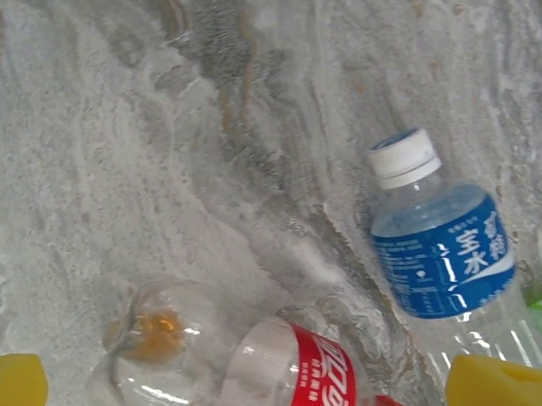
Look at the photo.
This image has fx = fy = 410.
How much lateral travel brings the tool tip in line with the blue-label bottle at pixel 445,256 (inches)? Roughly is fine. 4 in right.
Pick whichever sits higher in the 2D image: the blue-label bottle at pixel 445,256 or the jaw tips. The blue-label bottle at pixel 445,256.
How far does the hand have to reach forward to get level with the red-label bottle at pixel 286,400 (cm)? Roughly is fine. Roughly 4 cm.
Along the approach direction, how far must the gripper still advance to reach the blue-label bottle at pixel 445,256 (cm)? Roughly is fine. Roughly 10 cm.
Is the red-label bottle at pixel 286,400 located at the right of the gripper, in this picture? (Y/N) Y.
